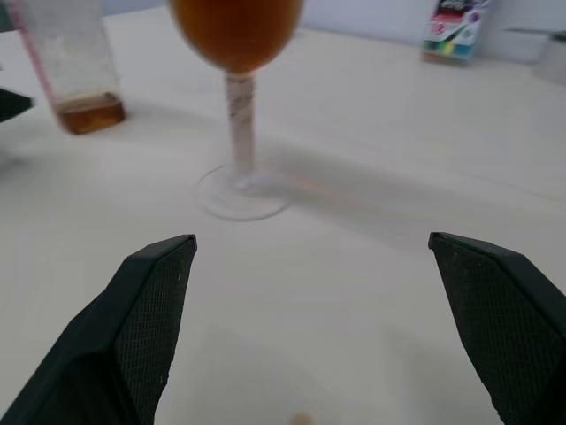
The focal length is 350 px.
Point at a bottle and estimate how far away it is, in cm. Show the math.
Position in the image: (64, 33)
Opposite edges: (36, 69), (110, 51)
Span in the image = sqrt((110 - 36)**2 + (69 - 51)**2) = 76 px
Actual span ~ 6.3 cm
Distance = focal length * actual span / span in the image = 350 * 6.3 / 76 = 29.0 cm
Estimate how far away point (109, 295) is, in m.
0.066
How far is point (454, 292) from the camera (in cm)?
9.0
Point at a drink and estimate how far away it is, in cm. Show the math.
Position in the image: (83, 115)
Opposite edges: (60, 121), (122, 105)
Span in the image = sqrt((122 - 60)**2 + (121 - 105)**2) = 64 px
Actual span ~ 5.7 cm
Distance = focal length * actual span / span in the image = 350 * 5.7 / 64 = 31.2 cm
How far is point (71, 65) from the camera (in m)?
0.296
